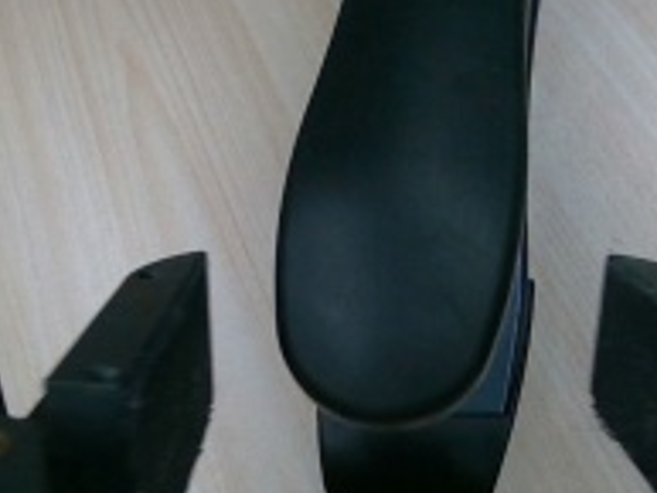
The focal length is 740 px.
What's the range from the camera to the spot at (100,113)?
approximately 23.5 centimetres

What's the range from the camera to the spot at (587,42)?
approximately 21.5 centimetres

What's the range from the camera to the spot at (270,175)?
approximately 21.7 centimetres

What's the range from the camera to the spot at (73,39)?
approximately 24.7 centimetres

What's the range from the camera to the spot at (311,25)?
approximately 23.3 centimetres

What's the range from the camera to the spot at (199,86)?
approximately 23.2 centimetres

